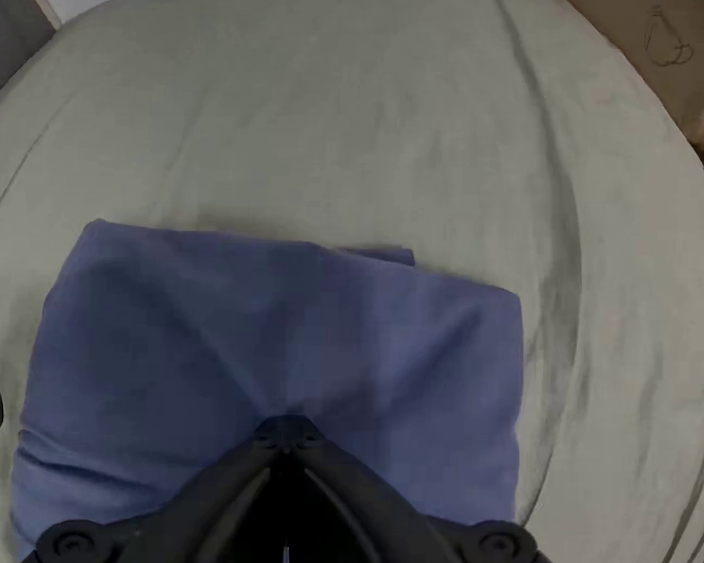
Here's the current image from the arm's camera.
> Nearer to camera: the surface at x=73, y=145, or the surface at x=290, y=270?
the surface at x=290, y=270
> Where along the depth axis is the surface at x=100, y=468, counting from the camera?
approximately 8.6 cm
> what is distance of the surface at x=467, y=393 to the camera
approximately 12.7 cm
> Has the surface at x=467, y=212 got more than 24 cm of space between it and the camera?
no
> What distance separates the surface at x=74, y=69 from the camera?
approximately 24.5 cm
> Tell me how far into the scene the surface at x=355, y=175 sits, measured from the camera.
approximately 16.9 cm
